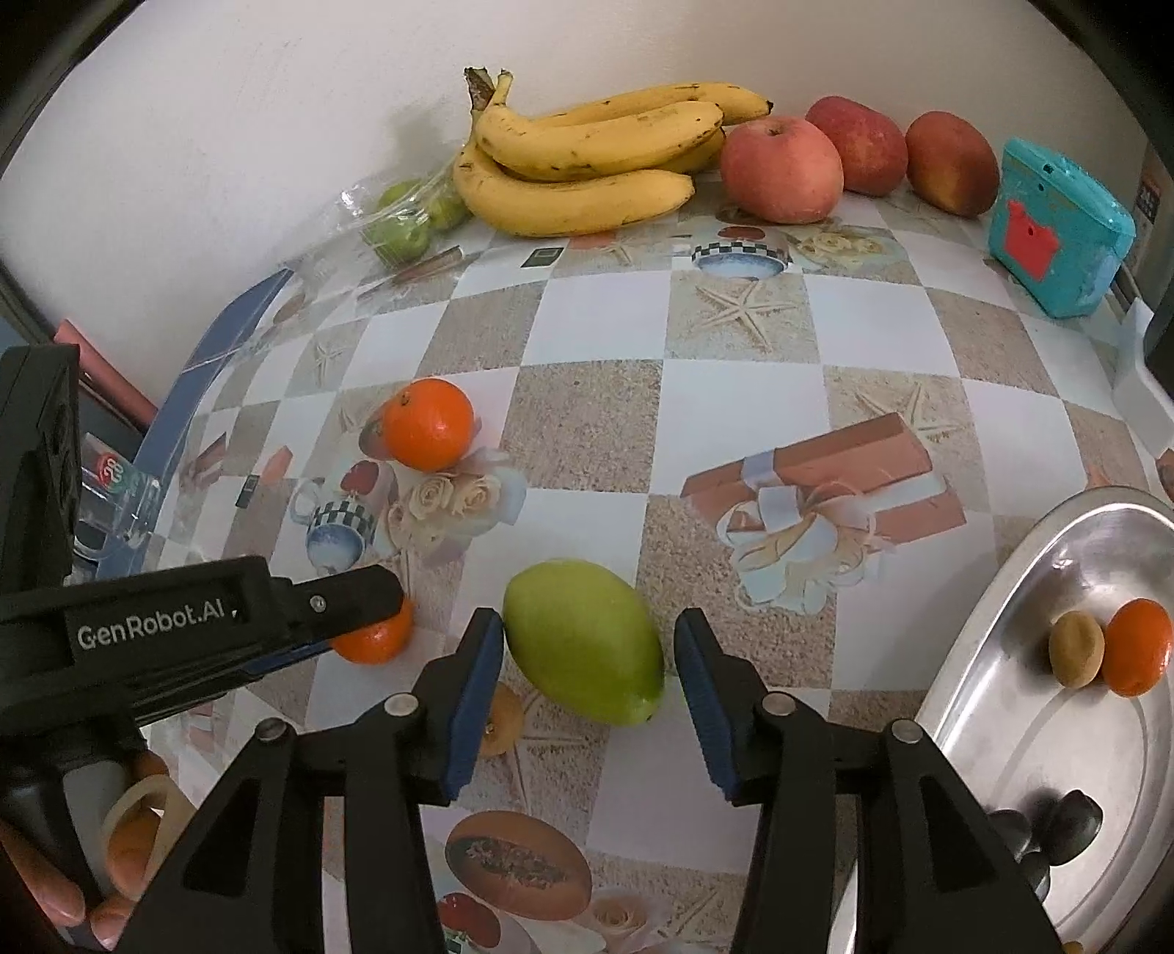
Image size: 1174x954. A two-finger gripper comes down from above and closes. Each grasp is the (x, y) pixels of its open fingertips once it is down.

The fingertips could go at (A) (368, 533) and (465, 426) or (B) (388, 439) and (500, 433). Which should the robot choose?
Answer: B

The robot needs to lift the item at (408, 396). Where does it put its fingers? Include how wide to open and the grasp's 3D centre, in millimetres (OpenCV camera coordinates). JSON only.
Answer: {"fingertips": [[390, 487], [489, 386]], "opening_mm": 63, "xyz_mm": [-64, -30, 189]}

